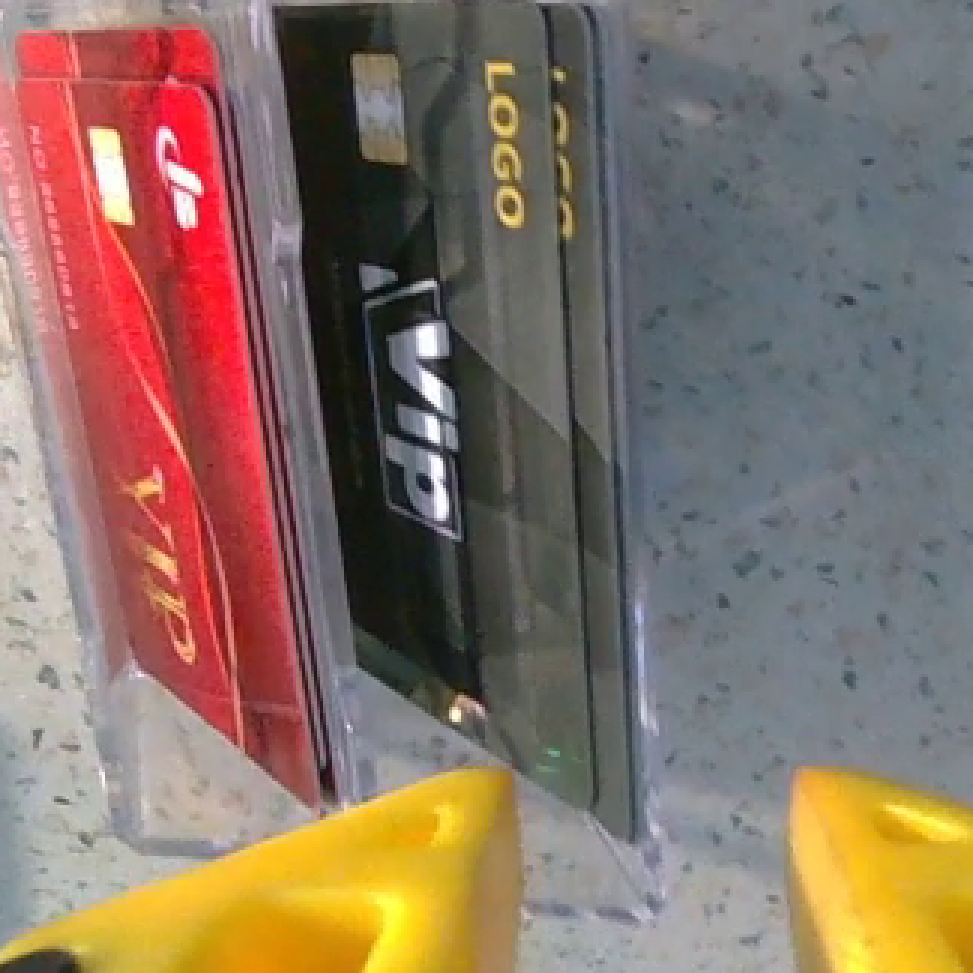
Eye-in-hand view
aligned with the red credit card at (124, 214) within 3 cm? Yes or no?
no
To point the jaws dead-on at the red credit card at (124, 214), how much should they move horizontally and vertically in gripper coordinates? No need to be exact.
The sideways and vertical offset from the gripper's axis to the red credit card at (124, 214) is 6 cm to the left and 3 cm up.
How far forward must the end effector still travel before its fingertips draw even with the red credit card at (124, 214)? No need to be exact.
The red credit card at (124, 214) is 6 cm ahead.
